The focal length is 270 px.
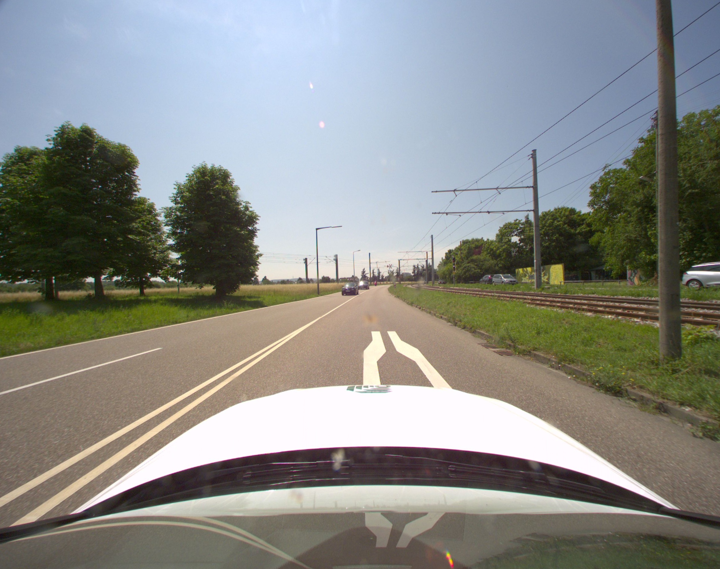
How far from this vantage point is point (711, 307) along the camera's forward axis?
24.8ft

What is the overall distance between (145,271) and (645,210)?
1363 inches

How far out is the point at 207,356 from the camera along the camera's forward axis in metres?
5.96

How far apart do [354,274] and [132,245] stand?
4746 cm

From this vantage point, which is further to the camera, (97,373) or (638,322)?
(638,322)

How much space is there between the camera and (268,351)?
21.5ft

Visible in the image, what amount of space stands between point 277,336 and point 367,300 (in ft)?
52.0

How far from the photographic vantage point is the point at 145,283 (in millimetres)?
26776

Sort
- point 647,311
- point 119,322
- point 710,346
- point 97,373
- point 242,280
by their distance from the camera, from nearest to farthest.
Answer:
point 710,346
point 97,373
point 647,311
point 119,322
point 242,280

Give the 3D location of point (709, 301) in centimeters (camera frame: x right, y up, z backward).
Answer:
(1190, -63, -930)

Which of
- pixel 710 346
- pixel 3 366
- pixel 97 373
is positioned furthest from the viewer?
pixel 3 366

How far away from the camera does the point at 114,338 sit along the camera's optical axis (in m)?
8.29

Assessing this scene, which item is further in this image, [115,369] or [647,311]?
[647,311]

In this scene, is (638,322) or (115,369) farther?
(638,322)

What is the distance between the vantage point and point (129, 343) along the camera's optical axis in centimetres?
749

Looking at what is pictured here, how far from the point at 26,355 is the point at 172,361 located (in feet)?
13.1

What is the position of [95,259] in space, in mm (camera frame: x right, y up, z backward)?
(-15362, 1301, -15346)

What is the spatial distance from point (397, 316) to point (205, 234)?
54.0ft

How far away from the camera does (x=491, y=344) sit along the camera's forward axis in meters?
6.91

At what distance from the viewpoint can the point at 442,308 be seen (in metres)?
12.7

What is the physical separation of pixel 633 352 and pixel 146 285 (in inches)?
1383

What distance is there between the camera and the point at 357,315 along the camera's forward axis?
13.2 m

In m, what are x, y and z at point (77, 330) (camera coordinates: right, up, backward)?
(-9.87, -1.60, -9.26)
